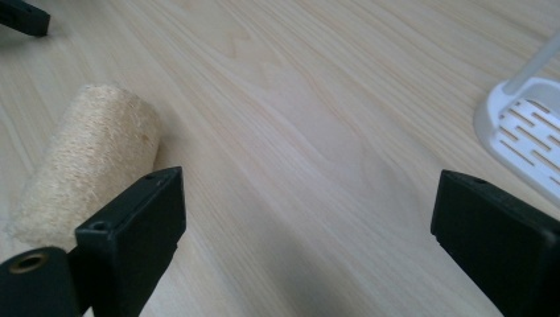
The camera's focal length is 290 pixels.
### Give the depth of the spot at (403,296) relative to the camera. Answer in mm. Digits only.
139

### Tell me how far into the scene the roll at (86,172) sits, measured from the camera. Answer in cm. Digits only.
12.3

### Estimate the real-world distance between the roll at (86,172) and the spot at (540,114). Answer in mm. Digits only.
264

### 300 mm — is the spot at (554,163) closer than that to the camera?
Yes.

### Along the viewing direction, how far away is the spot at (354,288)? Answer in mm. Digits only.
141

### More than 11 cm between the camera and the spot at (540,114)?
Yes.

